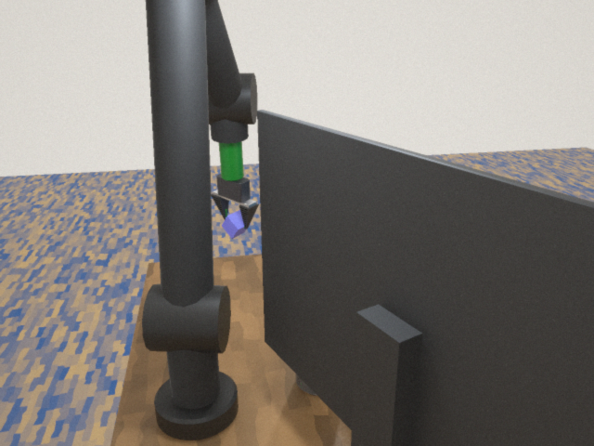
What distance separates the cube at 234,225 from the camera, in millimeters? 993 millimetres.
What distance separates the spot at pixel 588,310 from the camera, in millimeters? 297 millimetres.
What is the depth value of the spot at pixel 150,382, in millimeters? 797 millimetres.
